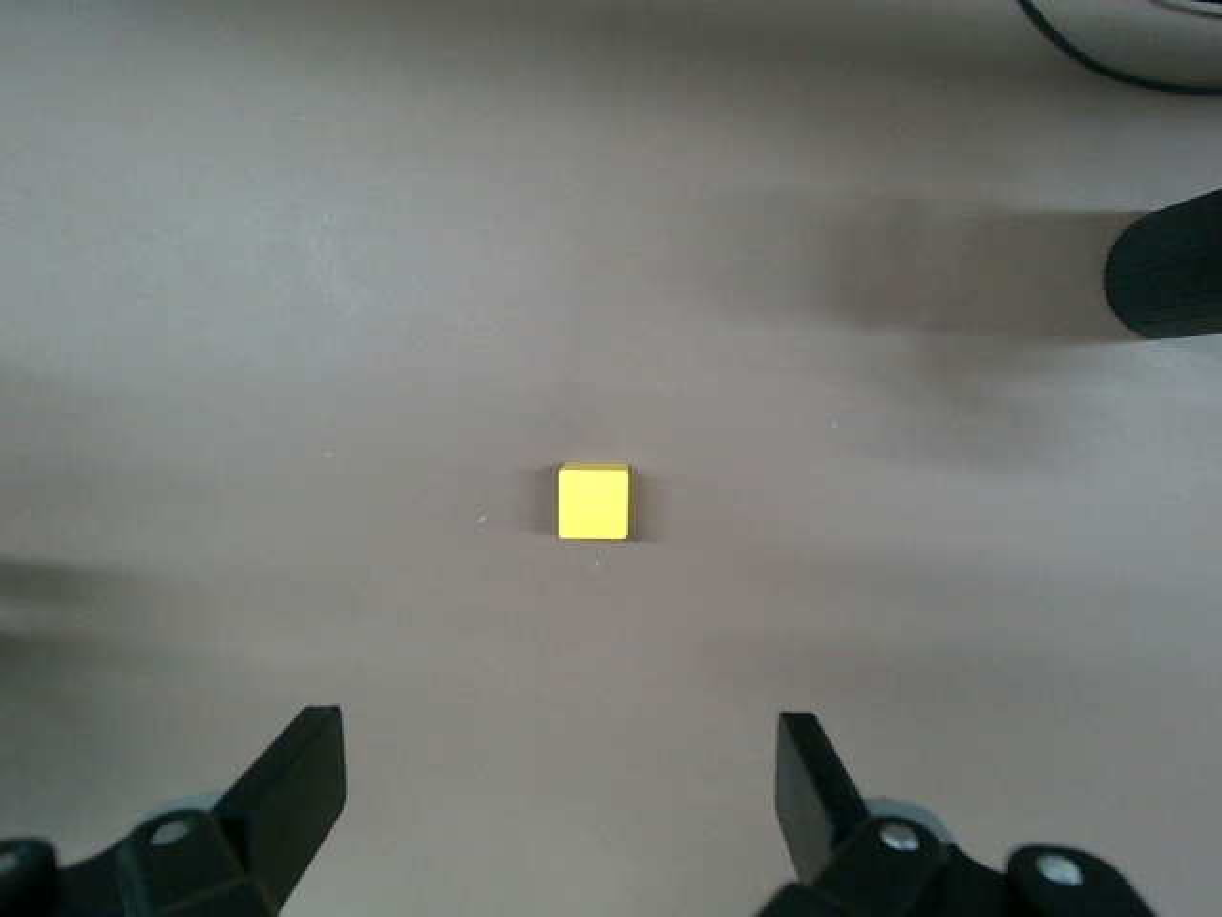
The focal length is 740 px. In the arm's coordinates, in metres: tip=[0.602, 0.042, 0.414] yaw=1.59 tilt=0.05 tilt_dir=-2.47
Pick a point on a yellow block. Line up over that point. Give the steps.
Yellow block: pixel (592, 488)
Going straight down, the gripper lands at: (611, 504)
Gap right in the image ≈ -0.013 m
Gap up in the image ≈ 0.012 m
Image right, in the arm's axes = (cos(yaw), sin(yaw)) = (cos(1.59), sin(1.59)) = (-0.019, 1.000)
Image up, in the arm's axes = (-sin(yaw), cos(yaw)) = (-1.000, -0.019)
Move = gap right × image right + gap up × image up = -0.013 × (-0.019, 1.000) + 0.012 × (-1.000, -0.019) = (-0.012, -0.013) m
Goal = tip + move = (0.602, 0.042) + (-0.012, -0.013) = (0.590, 0.029) m
Distance to move = √((-0.012)² + (-0.013)²) = 0.018 m
Lined up before moving (within 0.02 m)? 0.018 < 0.02, so yes
